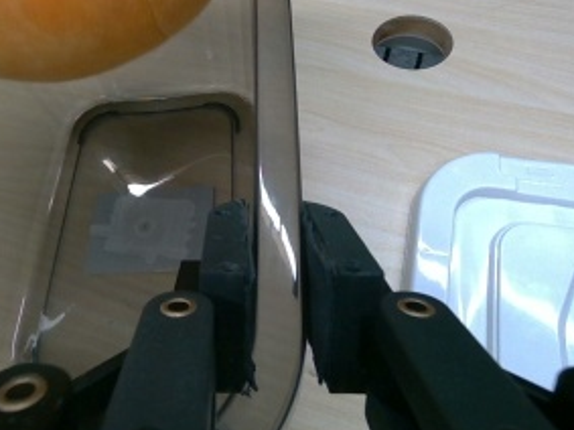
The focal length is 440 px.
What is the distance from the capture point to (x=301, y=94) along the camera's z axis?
0.279 meters

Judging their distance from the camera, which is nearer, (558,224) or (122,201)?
(558,224)

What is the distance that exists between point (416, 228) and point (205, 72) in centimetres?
16.8

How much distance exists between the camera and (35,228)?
0.798 ft

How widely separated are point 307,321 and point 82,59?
10.3 cm

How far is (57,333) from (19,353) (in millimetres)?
22

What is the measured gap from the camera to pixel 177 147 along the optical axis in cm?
26.3

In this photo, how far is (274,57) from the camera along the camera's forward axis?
0.353ft

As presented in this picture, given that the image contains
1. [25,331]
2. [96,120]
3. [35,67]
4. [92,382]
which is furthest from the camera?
[96,120]

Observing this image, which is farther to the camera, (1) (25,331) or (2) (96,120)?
(2) (96,120)

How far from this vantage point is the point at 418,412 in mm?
57

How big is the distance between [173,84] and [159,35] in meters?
0.162

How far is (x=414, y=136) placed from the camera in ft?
0.856

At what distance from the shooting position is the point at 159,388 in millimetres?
53

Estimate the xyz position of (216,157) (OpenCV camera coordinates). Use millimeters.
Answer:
(-43, -34, 258)

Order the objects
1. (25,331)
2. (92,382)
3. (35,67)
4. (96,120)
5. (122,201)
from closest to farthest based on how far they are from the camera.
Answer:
(92,382) → (35,67) → (25,331) → (122,201) → (96,120)

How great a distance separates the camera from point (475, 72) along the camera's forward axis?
0.281 m

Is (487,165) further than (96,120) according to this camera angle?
No

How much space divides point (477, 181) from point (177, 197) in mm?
158

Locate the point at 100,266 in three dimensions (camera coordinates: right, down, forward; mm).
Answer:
(-102, 28, 230)

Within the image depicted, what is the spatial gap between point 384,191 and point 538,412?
7.73 inches

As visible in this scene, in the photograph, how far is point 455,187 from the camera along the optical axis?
23.3cm

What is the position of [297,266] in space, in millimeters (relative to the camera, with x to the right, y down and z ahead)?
(2, 10, 89)
